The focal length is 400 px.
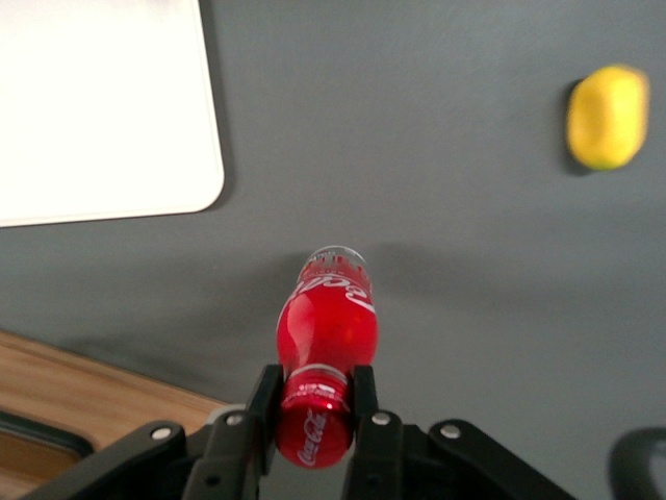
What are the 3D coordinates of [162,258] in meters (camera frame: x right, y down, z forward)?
(-0.170, 0.008, 0.389)

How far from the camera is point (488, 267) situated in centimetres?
39.5

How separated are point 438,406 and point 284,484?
202 millimetres

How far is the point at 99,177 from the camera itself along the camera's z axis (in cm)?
36.7

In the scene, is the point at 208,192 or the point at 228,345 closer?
the point at 208,192

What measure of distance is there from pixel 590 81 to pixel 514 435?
36.8 cm

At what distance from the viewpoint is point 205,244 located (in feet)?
1.265

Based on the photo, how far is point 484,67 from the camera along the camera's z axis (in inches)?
13.66

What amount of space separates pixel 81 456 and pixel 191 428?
107 mm

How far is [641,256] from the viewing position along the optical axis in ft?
1.293

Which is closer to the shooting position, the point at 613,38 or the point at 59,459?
the point at 59,459

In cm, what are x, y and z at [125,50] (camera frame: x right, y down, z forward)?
(-18.2, -17.1, 33.9)

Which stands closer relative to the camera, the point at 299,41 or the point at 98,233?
the point at 299,41

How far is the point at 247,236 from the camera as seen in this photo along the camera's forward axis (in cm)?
38.4

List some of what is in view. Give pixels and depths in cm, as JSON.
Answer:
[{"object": "red cap", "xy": [313, 425], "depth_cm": 12.7}, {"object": "bottle", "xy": [326, 322], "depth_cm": 18.0}, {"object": "tray", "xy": [103, 103], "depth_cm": 35.0}]

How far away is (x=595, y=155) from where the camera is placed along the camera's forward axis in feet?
1.098

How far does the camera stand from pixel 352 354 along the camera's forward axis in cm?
16.9

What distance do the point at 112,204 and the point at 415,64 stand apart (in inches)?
11.96
